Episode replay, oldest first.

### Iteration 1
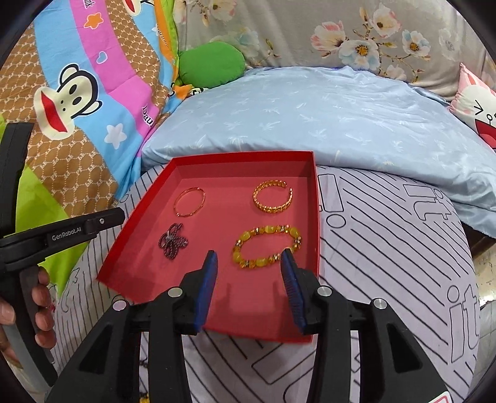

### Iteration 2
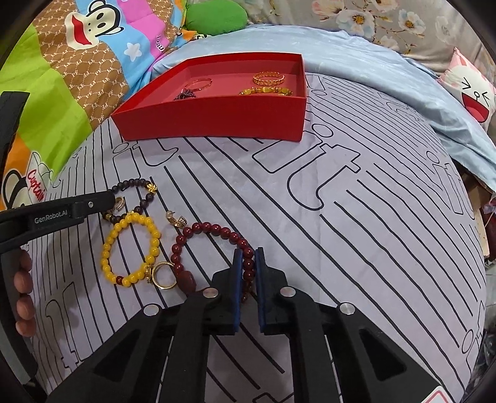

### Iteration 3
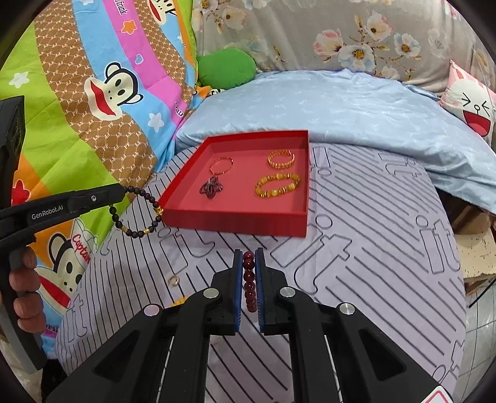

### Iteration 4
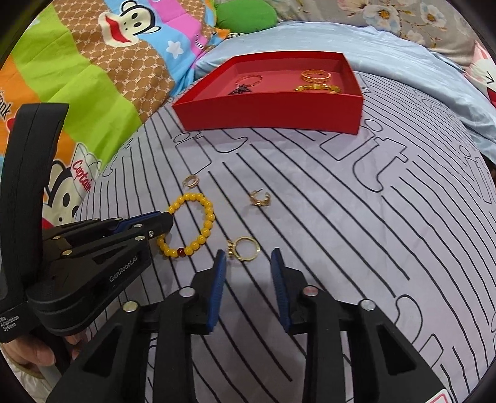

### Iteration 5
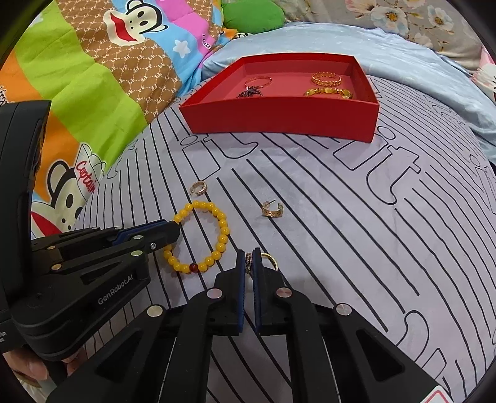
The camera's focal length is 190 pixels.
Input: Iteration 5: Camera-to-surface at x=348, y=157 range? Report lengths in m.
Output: 0.170m
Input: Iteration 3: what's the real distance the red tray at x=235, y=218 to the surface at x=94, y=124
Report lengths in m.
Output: 0.450m
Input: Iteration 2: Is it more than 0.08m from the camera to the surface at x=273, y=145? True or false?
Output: True
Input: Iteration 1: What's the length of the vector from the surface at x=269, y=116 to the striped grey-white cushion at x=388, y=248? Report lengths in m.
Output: 0.357m
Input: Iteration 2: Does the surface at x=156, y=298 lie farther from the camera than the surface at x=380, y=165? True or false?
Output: False
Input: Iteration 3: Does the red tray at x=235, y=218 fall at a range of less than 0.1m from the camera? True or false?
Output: False
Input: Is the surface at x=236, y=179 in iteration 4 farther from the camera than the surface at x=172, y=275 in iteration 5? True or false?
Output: True
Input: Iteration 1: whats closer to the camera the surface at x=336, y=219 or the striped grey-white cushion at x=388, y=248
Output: The striped grey-white cushion at x=388, y=248
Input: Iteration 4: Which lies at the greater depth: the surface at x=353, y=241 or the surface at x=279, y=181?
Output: The surface at x=279, y=181
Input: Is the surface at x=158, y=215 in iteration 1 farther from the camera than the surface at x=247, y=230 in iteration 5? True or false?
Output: True
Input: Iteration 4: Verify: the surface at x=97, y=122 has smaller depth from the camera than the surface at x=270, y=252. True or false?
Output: False
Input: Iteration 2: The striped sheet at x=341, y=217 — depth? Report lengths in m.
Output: 0.136m
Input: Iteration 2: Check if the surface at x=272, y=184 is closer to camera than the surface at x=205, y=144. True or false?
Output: True
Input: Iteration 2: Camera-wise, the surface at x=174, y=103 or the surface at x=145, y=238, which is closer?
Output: The surface at x=145, y=238
